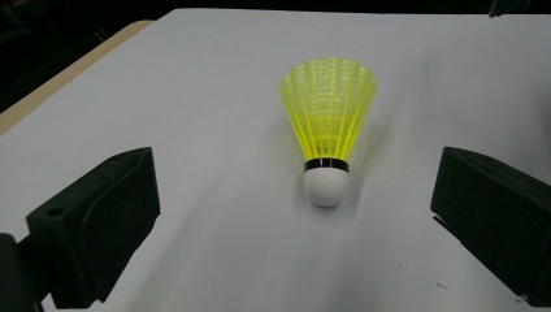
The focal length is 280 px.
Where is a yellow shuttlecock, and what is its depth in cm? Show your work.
Pixel: (328, 87)
Endpoints: (304, 170), (337, 57)
Size in the image = √((337 - 304)² + (170 - 57)²) = 118 px
Physical size ≈ 6.9 cm
Depth = focal length · physical size / size in the image = 280 · 6.9 / 118 = 16.4 cm
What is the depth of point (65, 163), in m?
0.229
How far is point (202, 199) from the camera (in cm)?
18.7
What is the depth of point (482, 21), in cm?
27.7
